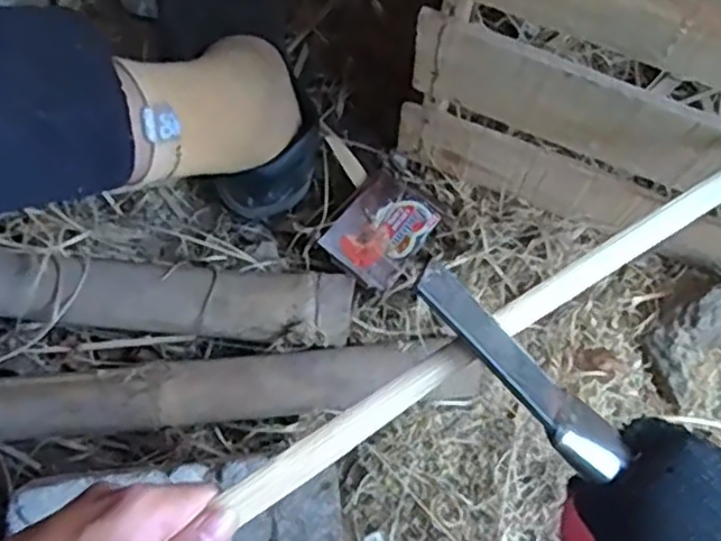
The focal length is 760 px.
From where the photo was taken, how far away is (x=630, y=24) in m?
0.374

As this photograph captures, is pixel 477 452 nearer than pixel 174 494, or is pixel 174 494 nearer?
pixel 174 494

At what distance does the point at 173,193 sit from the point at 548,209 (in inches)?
12.64

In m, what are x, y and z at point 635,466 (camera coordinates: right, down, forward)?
(0.126, 0.089, 0.351)

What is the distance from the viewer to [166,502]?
318 mm

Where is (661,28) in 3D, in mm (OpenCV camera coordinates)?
(149, -120, 368)

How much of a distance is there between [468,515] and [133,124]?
0.365 meters

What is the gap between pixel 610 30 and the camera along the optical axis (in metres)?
0.385

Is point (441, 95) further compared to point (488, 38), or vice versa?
point (441, 95)

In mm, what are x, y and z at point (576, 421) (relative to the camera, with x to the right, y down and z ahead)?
(101, 70, 358)

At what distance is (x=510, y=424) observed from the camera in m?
0.574

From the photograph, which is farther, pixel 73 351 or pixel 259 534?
pixel 73 351

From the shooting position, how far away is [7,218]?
0.603m

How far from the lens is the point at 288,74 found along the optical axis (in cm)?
59.5

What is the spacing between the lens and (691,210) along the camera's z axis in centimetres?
40.2

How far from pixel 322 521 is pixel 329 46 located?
408 mm

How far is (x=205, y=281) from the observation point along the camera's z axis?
0.579 metres

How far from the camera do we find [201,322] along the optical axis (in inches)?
22.43

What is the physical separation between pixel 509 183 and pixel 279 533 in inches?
12.48

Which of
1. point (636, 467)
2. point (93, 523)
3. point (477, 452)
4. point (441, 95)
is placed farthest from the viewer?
point (477, 452)

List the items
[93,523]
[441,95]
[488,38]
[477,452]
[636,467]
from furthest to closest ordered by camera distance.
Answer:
1. [477,452]
2. [441,95]
3. [488,38]
4. [636,467]
5. [93,523]

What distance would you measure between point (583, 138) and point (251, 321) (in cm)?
27.1

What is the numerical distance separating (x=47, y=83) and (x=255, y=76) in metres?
0.179
